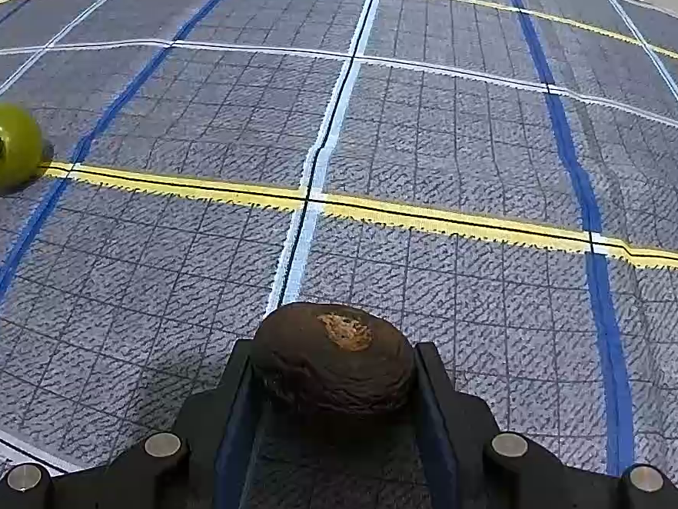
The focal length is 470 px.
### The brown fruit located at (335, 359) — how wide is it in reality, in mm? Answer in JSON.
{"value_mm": 37}

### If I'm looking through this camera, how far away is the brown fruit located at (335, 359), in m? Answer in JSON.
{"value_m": 0.101}

